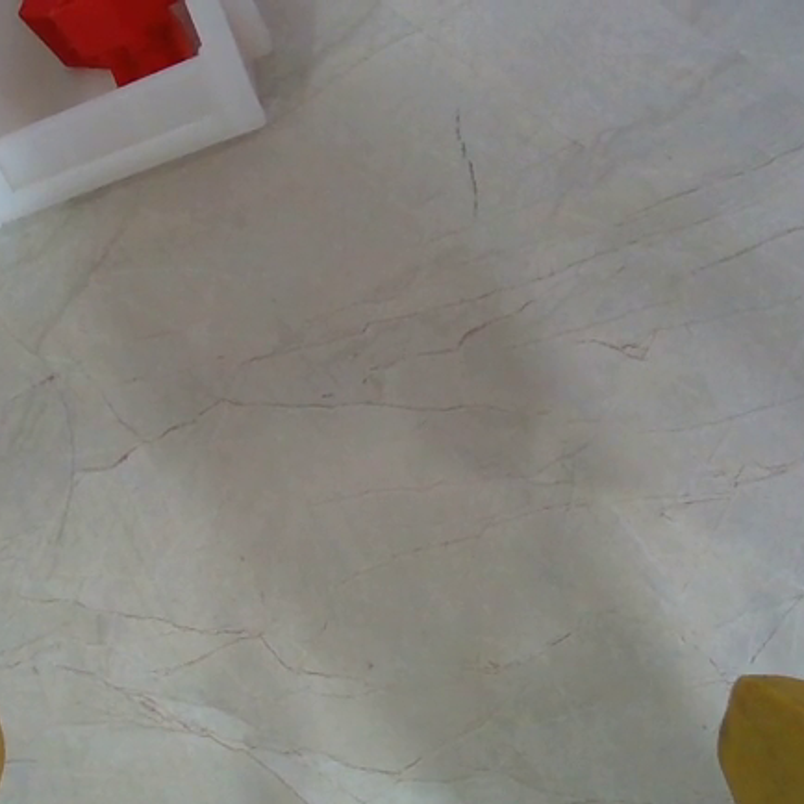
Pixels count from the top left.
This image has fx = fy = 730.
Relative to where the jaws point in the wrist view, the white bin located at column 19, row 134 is 0.058 m up.
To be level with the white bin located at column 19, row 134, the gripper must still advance 0.222 m.
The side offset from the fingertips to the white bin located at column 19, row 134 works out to 0.124 m left.
